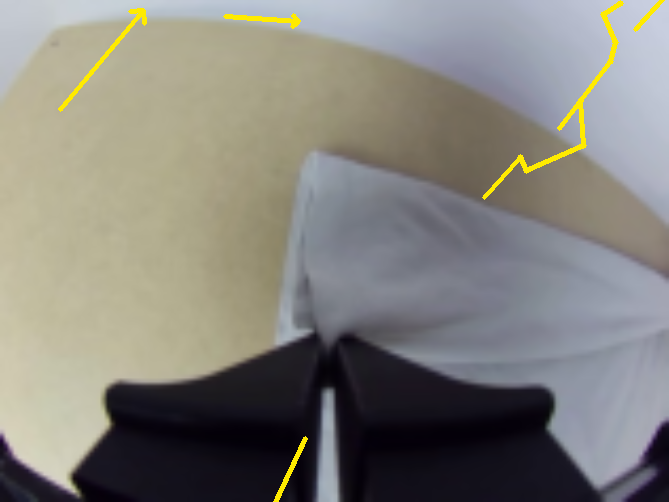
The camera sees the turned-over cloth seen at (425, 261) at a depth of 0.179 m.
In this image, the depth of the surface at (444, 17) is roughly 0.197 m.
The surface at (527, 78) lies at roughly 0.236 m from the camera.
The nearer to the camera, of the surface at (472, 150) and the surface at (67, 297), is the surface at (67, 297).
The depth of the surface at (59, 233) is 0.140 m.
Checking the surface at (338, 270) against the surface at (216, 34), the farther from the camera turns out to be the surface at (216, 34).
